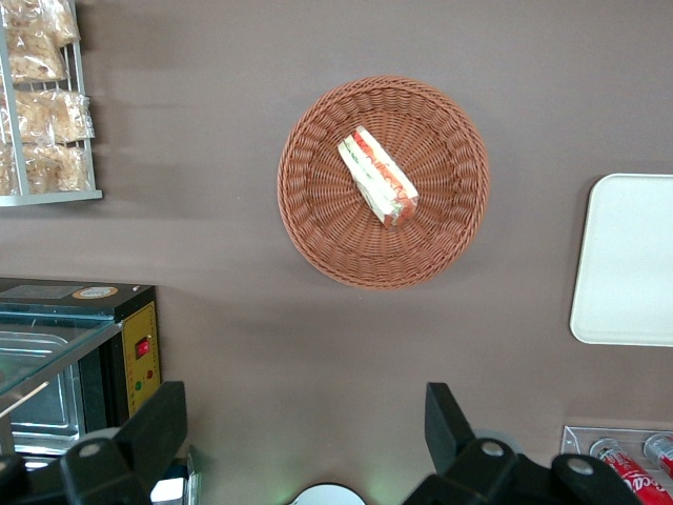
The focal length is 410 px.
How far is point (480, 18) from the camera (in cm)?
56.4
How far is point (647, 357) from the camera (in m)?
0.65
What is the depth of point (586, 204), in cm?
60.9
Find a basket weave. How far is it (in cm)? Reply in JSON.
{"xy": [424, 130], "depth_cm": 58.6}
